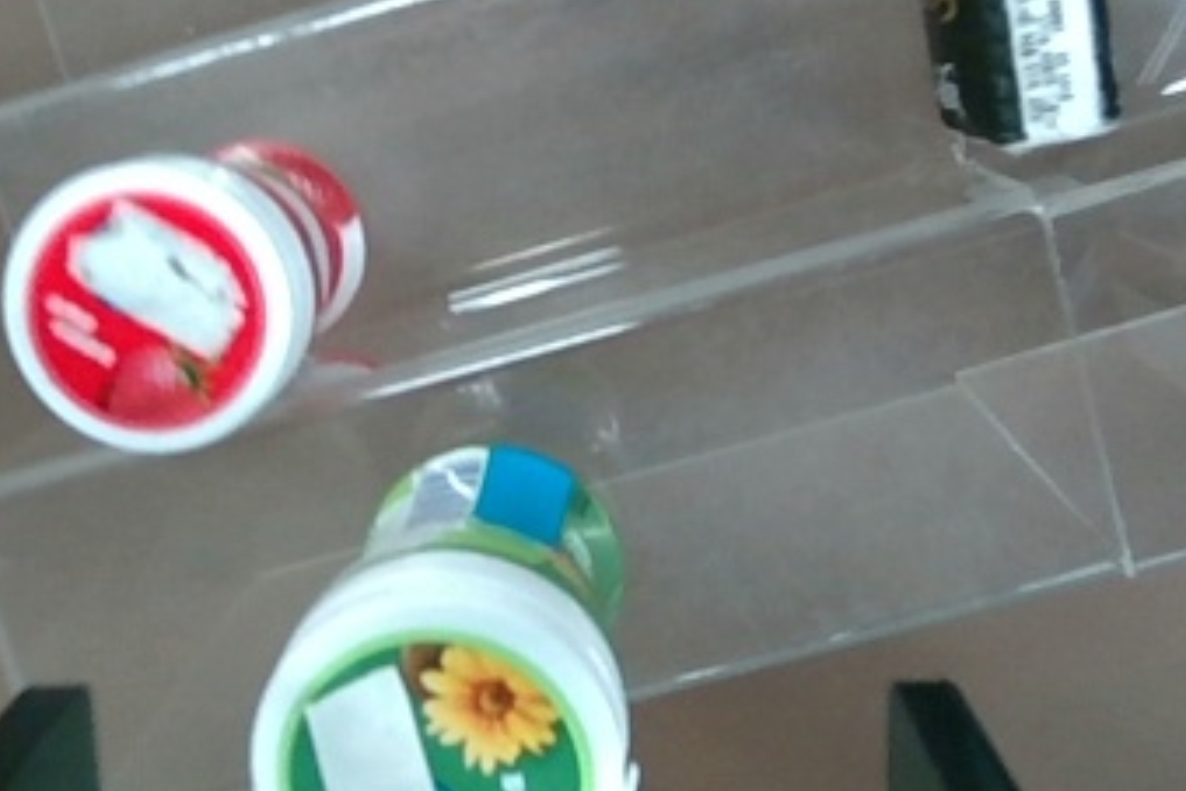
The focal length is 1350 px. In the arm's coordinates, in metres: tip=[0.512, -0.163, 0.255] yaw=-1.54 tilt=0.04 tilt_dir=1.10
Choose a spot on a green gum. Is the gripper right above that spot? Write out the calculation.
Green gum: at (446, 740)
Where the gripper would land: (530, 561)
Gap right in the picture ≈ -0.012 m
Gap up in the picture ≈ -0.022 m
Picture right, in the arm's axes = (cos(yaw), sin(yaw)) = (cos(-1.54), sin(-1.54)) = (0.031, -1.000)
Picture up, in the arm's axes = (-sin(yaw), cos(yaw)) = (1.000, 0.031)
Move = gap right · picture right + gap up · picture up = -0.012 · (0.031, -1.000) + (-0.022) · (1.000, 0.031) = (-0.022, 0.011) m
Goal = tip + move = (0.512, -0.163) + (-0.022, 0.011) = (0.490, -0.152) m
Length of the move = √((-0.022)² + 0.011²) = 0.025 m
Lined up (within 0.02 m)? 0.025 ≥ 0.02, so no
